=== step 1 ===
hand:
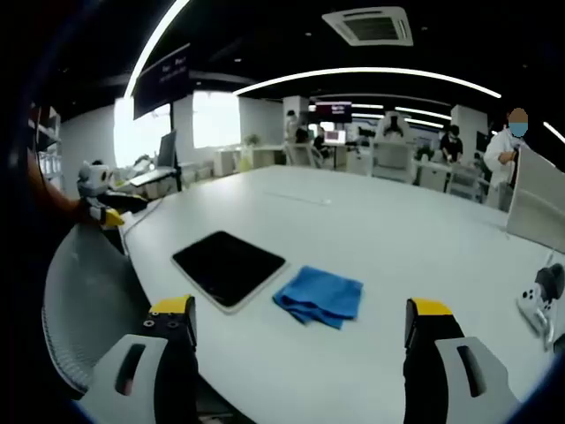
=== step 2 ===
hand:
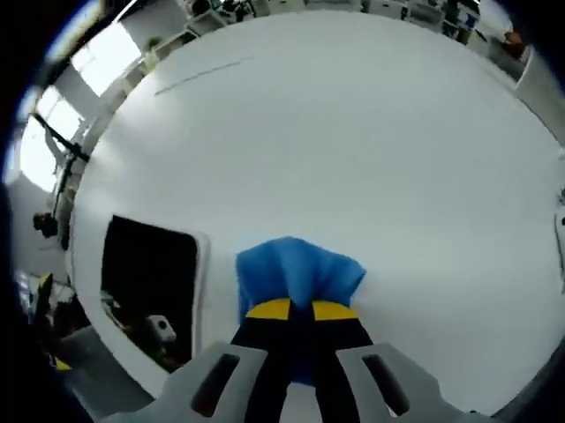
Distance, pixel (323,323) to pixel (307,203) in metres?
0.1 metres.
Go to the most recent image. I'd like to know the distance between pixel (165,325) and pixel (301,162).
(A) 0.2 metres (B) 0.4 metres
(A) 0.2 metres
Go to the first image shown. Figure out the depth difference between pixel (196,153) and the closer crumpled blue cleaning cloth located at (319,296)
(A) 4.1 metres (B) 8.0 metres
(A) 4.1 metres
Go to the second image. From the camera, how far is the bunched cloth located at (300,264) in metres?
0.1 metres.
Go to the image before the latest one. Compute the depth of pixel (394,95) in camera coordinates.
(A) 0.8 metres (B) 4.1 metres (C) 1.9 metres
(B) 4.1 metres
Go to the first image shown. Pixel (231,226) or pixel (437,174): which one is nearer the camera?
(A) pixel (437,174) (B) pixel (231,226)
(B) pixel (231,226)
